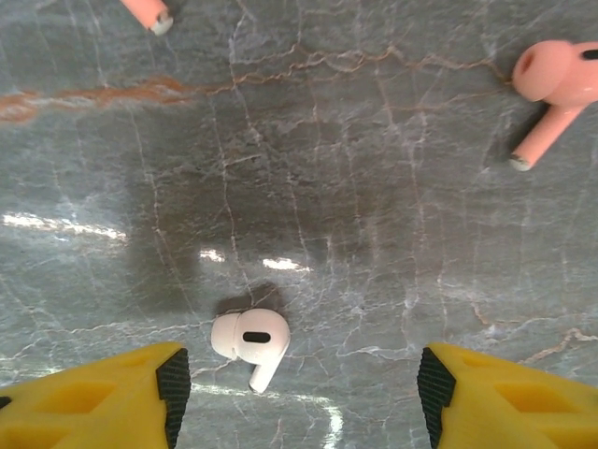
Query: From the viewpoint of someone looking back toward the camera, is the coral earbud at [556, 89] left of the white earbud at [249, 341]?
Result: Yes.
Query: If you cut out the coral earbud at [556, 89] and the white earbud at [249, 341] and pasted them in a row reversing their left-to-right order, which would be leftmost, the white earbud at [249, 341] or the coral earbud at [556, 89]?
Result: The coral earbud.
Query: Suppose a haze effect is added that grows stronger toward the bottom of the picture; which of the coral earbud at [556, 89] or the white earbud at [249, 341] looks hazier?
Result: The white earbud.
